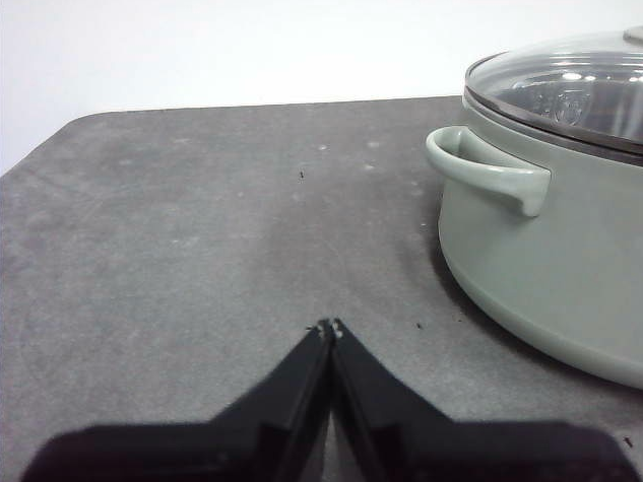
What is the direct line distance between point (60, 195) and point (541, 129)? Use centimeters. That's roughly 46.4 cm.
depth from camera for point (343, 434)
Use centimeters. I'd say 10.1 cm.
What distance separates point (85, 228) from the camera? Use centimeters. It's roughly 42.7 cm from the lens.
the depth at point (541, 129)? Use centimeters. Approximately 21.7 cm.
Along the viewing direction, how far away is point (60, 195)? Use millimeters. I'd say 489 mm.
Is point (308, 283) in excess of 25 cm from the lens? Yes.
